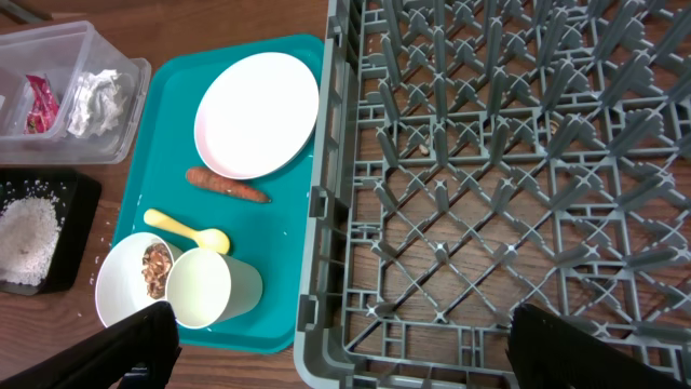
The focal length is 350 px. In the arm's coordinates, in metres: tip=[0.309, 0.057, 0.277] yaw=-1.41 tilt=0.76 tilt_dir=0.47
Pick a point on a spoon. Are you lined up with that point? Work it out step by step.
Spoon: pixel (209, 238)
Where the gripper would land if lowered vertically: (421, 304)
Offset right in the picture ~ -0.254 m
Offset up in the picture ~ 0.078 m
Picture right, in the arm's axes = (cos(yaw), sin(yaw)) = (cos(-1.41), sin(-1.41)) = (0.160, -0.987)
Picture up, in the arm's axes = (-sin(yaw), cos(yaw)) = (0.987, 0.160)
Move = offset right * picture right + offset up * picture up = -0.254 * (0.160, -0.987) + 0.078 * (0.987, 0.160) = (0.036, 0.263) m
Goal = tip + move = (0.309, 0.057) + (0.036, 0.263) = (0.345, 0.320) m
Distance to move = sqrt(0.036**2 + 0.263**2) = 0.265 m
Lined up (within 0.02 m)? 0.265 >= 0.02, so no
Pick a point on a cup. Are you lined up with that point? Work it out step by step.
Cup: pixel (214, 285)
Where the gripper would land if lowered vertically: (421, 304)
Offset right in the picture ~ -0.194 m
Offset up in the picture ~ 0.017 m
Picture right, in the arm's axes = (cos(yaw), sin(yaw)) = (cos(-1.41), sin(-1.41)) = (0.160, -0.987)
Picture up, in the arm's axes = (-sin(yaw), cos(yaw)) = (0.987, 0.160)
Move = offset right * picture right + offset up * picture up = -0.194 * (0.160, -0.987) + 0.017 * (0.987, 0.160) = (-0.014, 0.194) m
Goal = tip + move = (0.309, 0.057) + (-0.014, 0.194) = (0.295, 0.251) m
Distance to move = sqrt((-0.014)**2 + 0.194**2) = 0.195 m
Lined up (within 0.02 m)? 0.195 >= 0.02, so no
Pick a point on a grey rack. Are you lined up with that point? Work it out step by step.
Grey rack: pixel (500, 107)
Where the gripper would land if lowered vertically: (421, 304)
Offset right in the picture ~ 0.093 m
Offset up in the picture ~ 0.192 m
Picture right, in the arm's axes = (cos(yaw), sin(yaw)) = (cos(-1.41), sin(-1.41)) = (0.160, -0.987)
Picture up, in the arm's axes = (-sin(yaw), cos(yaw)) = (0.987, 0.160)
Move = offset right * picture right + offset up * picture up = 0.093 * (0.160, -0.987) + 0.192 * (0.987, 0.160) = (0.204, -0.061) m
Goal = tip + move = (0.309, 0.057) + (0.204, -0.061) = (0.513, -0.004) m
Distance to move = sqrt(0.204**2 + (-0.061)**2) = 0.213 m
Lined up (within 0.02 m)? 0.213 >= 0.02, so no
